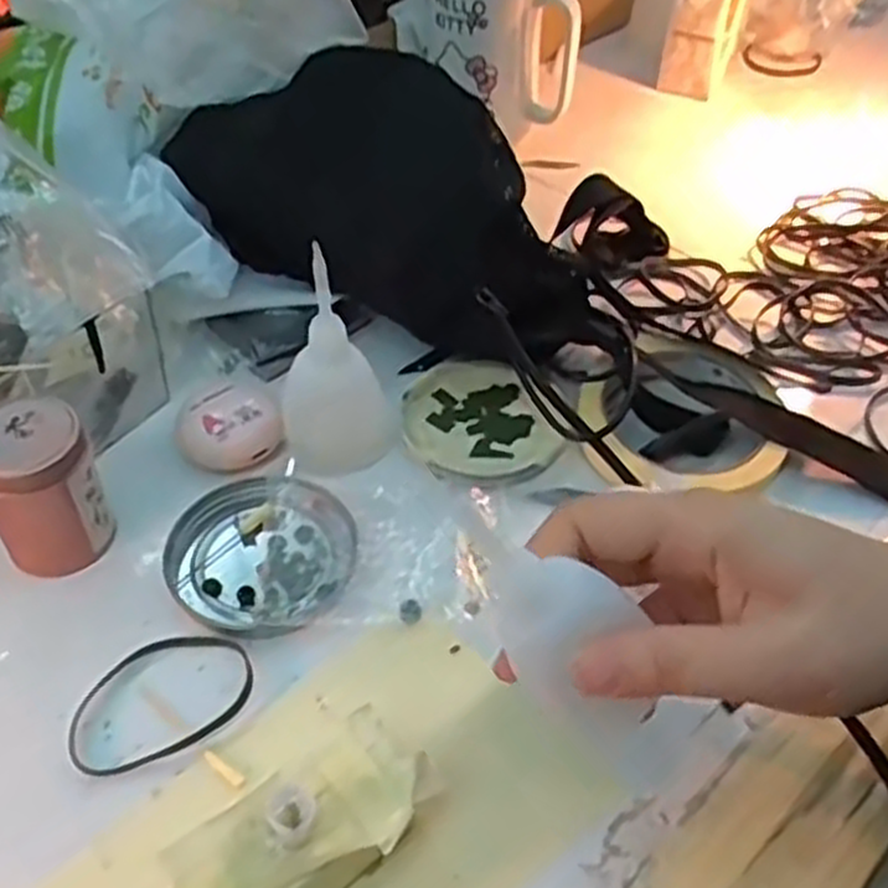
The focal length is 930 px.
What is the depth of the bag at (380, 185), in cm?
49.6
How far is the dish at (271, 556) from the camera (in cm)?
39.8
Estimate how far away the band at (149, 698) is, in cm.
35.2
